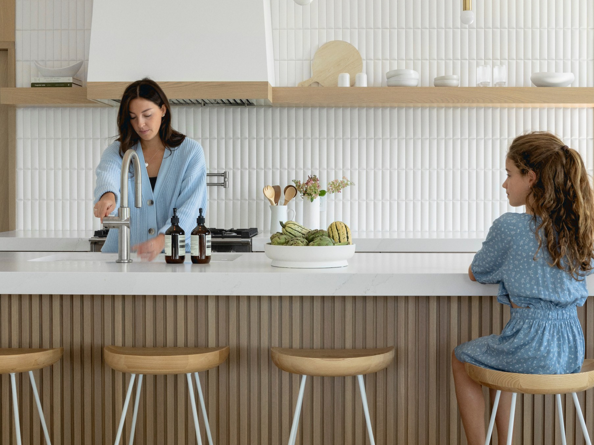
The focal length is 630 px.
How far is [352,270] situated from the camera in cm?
178

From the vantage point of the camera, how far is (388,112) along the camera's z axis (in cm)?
388

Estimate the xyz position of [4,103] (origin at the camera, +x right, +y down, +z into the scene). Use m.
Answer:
(-1.67, -0.68, 3.70)

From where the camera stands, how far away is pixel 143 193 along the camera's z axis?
7.88 ft

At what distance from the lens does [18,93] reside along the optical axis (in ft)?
12.1

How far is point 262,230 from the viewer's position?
3.96 meters

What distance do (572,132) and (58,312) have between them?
315 cm

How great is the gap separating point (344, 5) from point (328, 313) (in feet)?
8.40

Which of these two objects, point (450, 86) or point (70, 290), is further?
point (450, 86)

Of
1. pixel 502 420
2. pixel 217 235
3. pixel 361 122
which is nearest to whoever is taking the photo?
pixel 502 420

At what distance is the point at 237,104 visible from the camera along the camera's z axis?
3.80m

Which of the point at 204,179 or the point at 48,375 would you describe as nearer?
the point at 48,375

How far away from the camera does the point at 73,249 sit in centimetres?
346

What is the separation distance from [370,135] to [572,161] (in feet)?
7.63

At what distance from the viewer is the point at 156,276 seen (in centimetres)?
176

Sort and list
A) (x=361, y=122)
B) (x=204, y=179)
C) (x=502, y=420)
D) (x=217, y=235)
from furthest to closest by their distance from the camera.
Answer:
(x=361, y=122) → (x=217, y=235) → (x=204, y=179) → (x=502, y=420)

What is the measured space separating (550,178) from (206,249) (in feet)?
3.42

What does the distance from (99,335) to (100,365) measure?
10 cm

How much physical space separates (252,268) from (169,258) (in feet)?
1.01

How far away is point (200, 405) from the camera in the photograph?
1.96m

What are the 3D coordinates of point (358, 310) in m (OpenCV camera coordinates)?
(0.19, 0.26, 1.88)

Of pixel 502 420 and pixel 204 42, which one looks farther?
pixel 204 42

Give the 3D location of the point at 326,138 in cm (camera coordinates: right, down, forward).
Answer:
(18, -52, 392)
